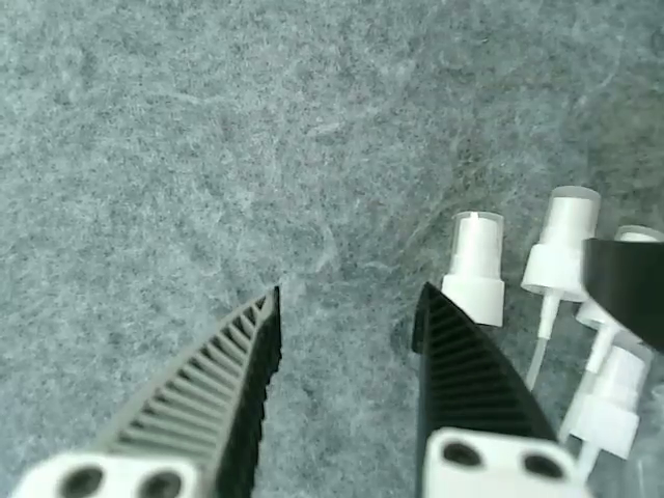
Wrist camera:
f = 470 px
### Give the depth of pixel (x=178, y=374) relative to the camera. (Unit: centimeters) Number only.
9.8

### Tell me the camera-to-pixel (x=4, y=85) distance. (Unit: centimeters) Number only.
19.0

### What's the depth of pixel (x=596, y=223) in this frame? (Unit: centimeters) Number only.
18.0

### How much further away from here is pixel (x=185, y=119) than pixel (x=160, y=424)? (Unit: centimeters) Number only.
10.3

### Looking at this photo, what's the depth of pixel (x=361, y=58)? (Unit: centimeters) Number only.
19.4

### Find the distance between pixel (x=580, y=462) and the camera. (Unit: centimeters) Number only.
17.2

